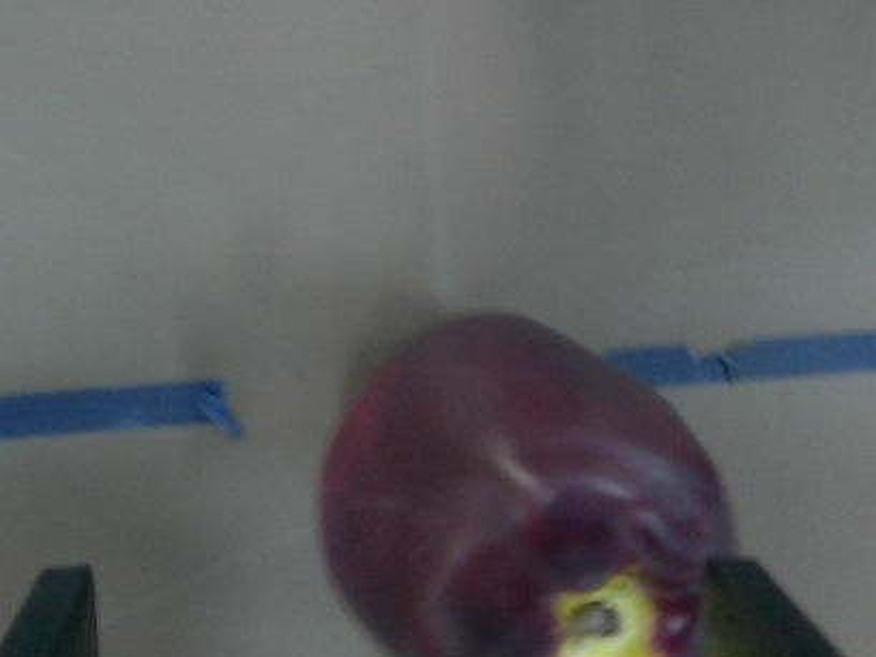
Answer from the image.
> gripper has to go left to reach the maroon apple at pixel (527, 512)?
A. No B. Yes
A
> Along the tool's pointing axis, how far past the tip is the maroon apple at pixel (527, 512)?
1.2 cm
